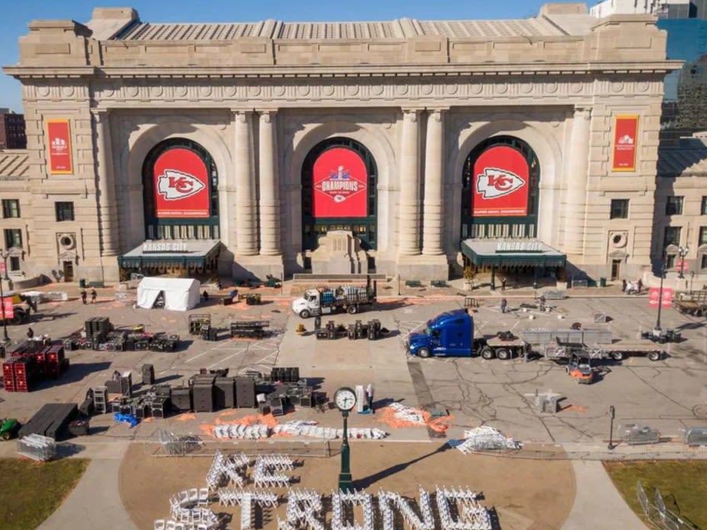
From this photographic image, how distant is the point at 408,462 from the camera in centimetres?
2571

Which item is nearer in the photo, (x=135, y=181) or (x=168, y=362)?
(x=168, y=362)

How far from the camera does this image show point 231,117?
177 ft

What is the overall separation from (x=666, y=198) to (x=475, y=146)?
58.3ft

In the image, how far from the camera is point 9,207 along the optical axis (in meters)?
55.9

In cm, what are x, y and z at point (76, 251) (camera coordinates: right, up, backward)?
(-2496, 117, -5433)

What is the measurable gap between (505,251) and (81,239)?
3743 cm

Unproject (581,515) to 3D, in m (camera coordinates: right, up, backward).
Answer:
(8.09, -8.90, -22.51)

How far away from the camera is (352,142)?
5615 centimetres

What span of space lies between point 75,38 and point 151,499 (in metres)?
42.5

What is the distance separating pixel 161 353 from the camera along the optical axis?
3851cm

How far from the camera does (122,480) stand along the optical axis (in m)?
24.0

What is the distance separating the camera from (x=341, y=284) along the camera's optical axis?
54.5 m

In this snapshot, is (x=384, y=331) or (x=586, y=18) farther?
(x=586, y=18)

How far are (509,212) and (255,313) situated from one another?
2587 cm

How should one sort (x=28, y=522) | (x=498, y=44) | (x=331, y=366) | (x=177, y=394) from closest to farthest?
(x=28, y=522) → (x=177, y=394) → (x=331, y=366) → (x=498, y=44)

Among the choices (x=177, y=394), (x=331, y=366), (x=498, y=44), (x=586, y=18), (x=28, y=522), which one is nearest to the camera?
(x=28, y=522)

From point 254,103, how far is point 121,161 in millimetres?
13231

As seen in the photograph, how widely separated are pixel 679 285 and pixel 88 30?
186 feet

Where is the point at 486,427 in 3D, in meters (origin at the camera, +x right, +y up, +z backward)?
(6.09, -7.45, -28.72)

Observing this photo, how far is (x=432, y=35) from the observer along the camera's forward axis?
55.5 m

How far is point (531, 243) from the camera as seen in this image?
181 feet

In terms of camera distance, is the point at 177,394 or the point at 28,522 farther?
the point at 177,394
